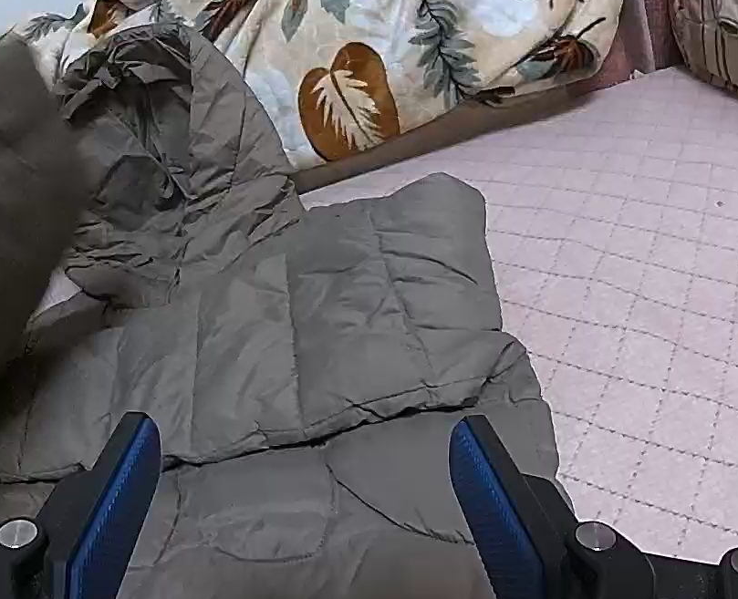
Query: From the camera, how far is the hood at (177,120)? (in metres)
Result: 0.538
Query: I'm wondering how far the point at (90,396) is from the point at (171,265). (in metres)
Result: 0.196
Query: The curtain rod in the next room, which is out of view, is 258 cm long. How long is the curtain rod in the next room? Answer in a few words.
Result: 258 cm
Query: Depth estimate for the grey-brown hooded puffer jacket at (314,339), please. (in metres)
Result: 0.329
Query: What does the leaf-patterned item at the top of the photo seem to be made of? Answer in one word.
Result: Fabric
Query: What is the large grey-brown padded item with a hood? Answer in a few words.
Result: A puffer jacket
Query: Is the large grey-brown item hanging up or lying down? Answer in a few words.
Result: Lying down
